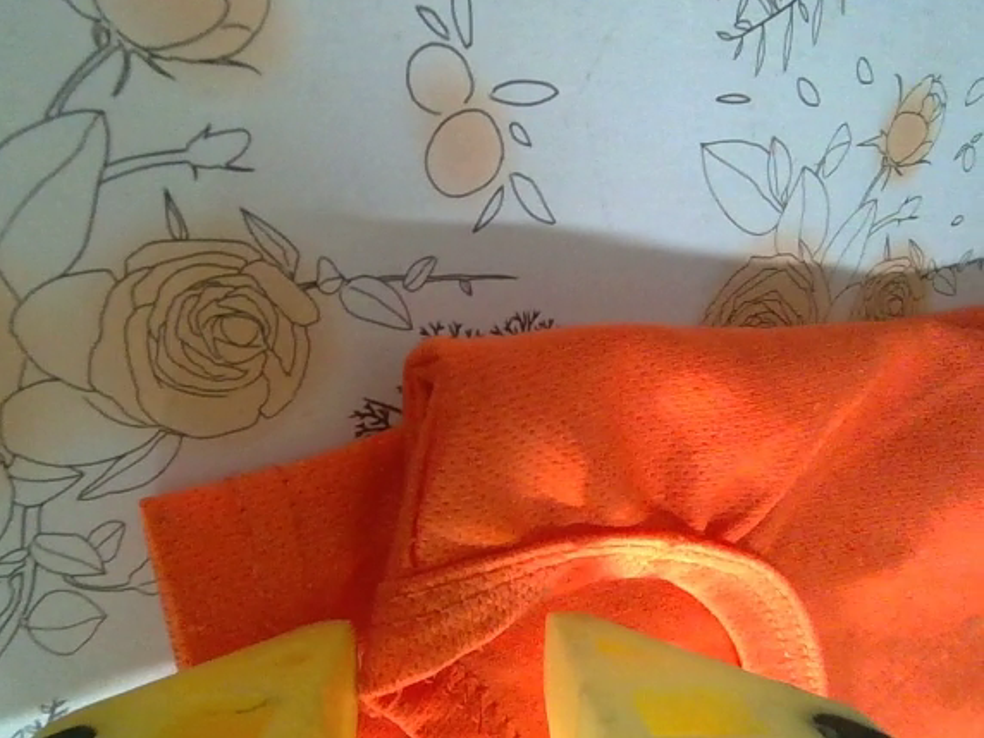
As shown by the wrist cam, the gripper reaches the orange cloth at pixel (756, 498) in aim by moving up.
The lateral shift required before the jaws line up with the orange cloth is 0.050 metres right.
The gripper's remaining advance to be level with the orange cloth is 0.022 metres.
